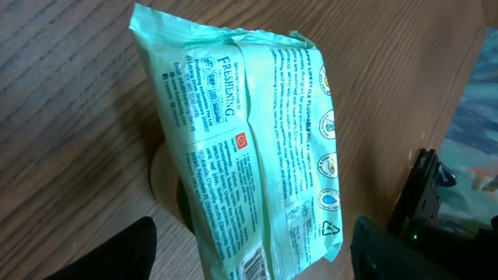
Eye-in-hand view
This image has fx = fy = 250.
To line the gripper up with the teal packet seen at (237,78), it should move 0.3cm to the left and 5.4cm up.
